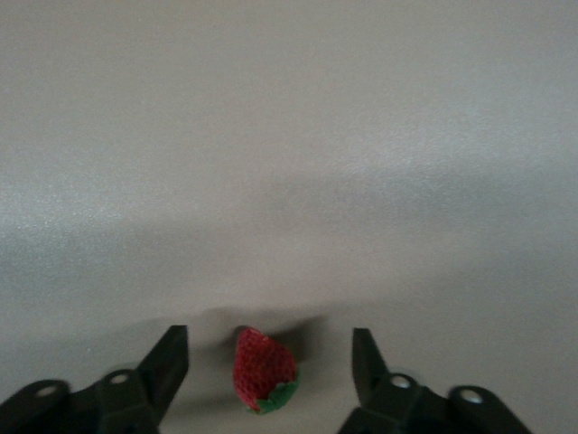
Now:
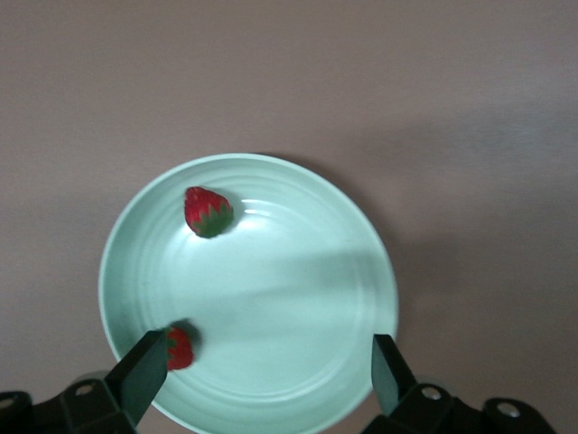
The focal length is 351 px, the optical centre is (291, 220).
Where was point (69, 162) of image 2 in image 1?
out of view
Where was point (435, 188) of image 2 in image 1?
out of view
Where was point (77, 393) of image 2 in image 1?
on the gripper
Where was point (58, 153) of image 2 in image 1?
out of view
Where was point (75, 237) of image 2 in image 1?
out of view
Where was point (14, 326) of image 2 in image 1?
out of view
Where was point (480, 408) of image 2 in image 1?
on the gripper
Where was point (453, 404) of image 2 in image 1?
on the gripper
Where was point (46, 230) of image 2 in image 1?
out of view
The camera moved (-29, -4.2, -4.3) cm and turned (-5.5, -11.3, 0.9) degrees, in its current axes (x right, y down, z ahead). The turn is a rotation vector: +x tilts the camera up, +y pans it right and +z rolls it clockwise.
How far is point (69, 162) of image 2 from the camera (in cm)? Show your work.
Same point in image 1: out of view, so can't triangulate
Depth by eye ≈ 25.7 cm
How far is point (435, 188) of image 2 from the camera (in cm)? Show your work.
Same point in image 1: out of view, so can't triangulate
Depth by eye ≈ 23.1 cm
